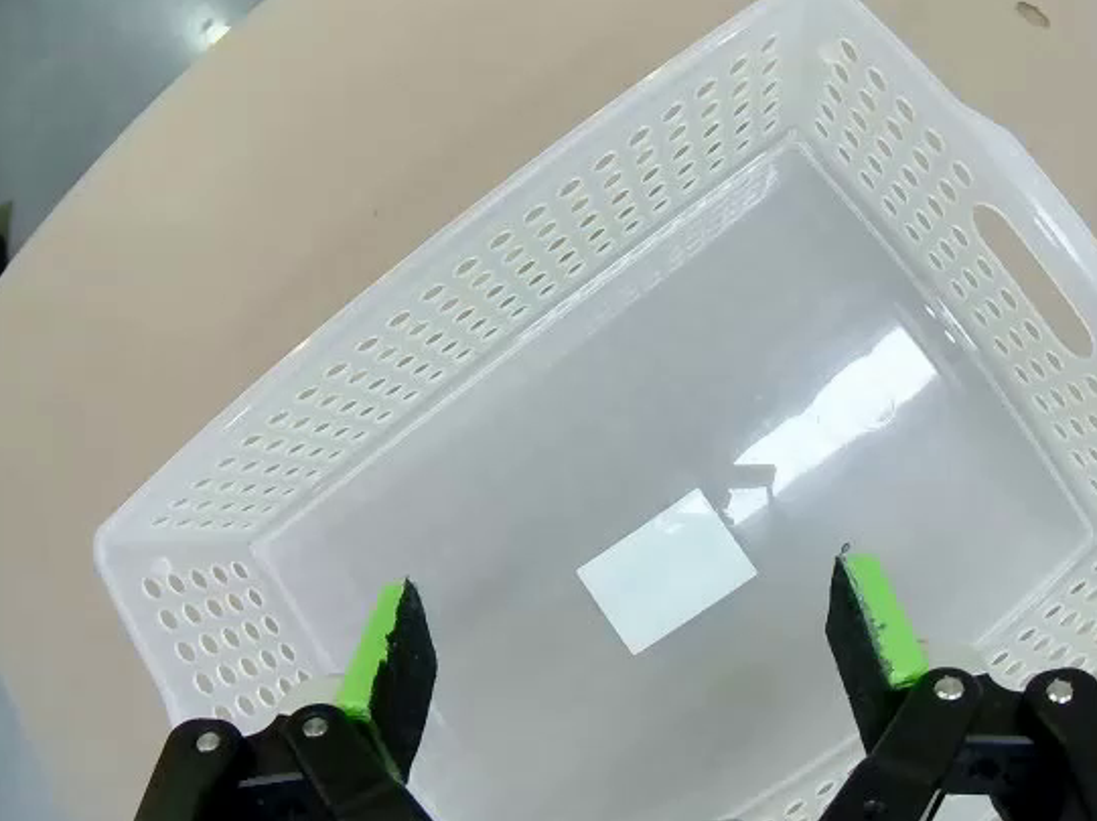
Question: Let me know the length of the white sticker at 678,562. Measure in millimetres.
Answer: 50

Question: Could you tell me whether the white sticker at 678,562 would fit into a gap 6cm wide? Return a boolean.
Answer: True

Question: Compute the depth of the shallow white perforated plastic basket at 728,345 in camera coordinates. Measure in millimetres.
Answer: 245

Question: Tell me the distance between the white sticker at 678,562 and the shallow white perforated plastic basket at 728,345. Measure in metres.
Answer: 0.07

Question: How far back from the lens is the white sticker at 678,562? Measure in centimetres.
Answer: 24

